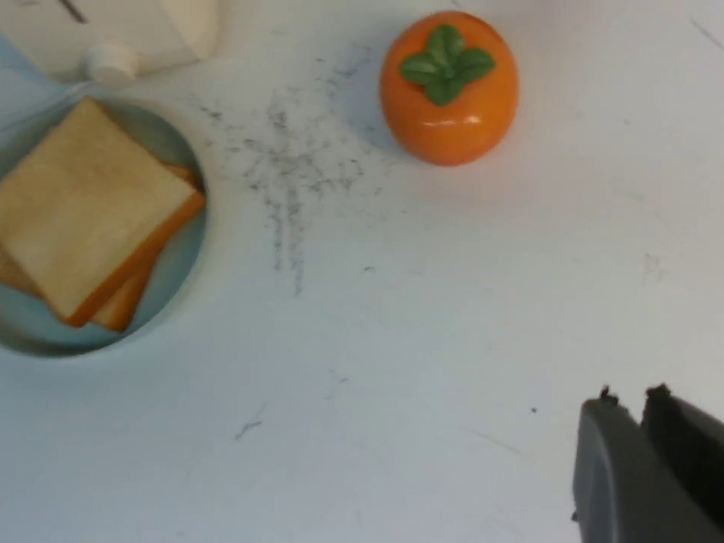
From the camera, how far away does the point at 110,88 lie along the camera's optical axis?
46.4 centimetres

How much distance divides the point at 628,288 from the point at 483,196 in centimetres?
10.0

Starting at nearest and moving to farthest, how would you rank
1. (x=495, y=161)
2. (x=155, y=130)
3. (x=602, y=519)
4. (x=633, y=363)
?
(x=602, y=519) < (x=633, y=363) < (x=495, y=161) < (x=155, y=130)

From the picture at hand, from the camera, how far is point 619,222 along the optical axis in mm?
397

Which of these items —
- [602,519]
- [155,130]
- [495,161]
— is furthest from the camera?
[155,130]

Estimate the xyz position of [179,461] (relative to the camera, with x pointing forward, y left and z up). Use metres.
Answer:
(0.402, 0.108, -0.112)

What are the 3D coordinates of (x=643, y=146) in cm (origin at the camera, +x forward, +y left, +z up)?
(41.0, -16.8, 7.4)

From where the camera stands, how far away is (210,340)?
0.425m

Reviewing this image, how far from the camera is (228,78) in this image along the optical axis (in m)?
0.493

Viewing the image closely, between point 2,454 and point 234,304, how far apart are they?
0.563ft

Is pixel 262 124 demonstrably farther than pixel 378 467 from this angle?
Yes

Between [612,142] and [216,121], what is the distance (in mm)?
264

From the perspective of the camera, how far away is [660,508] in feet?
0.268

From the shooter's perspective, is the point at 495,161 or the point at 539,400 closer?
the point at 539,400

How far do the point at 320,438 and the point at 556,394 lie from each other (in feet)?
0.439

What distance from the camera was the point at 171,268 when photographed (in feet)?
1.442

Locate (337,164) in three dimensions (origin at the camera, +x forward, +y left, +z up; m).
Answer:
(0.450, 0.016, 0.070)

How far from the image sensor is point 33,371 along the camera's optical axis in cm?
44.3

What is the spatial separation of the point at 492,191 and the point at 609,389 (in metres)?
0.135

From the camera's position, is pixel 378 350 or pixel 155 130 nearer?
pixel 378 350

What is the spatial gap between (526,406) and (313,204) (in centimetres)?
18.3

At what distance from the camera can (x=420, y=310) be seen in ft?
1.325

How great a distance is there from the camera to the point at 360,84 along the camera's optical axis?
46.7cm
